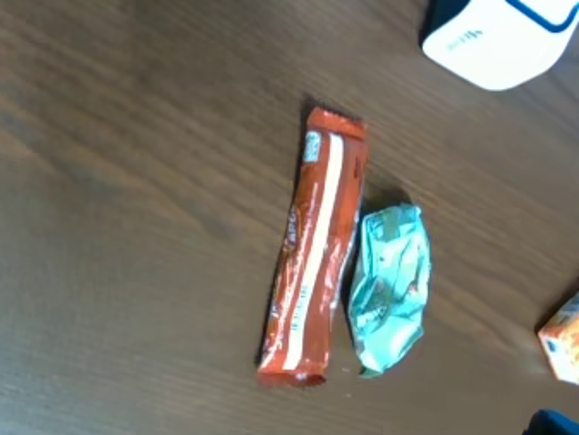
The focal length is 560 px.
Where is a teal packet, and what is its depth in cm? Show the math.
Pixel: (389, 296)
Opposite edges: (380, 372), (398, 204)
Size in the image = √((398 − 380)² + (372 − 204)²) = 169 px
Actual size ≈ 11.2 cm
Distance from the camera = focal length × actual size / size in the image = 560 × 11.2 / 169 = 37.1 cm
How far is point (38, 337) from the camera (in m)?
0.297
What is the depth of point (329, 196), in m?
0.344
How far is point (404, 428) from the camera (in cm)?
40.0
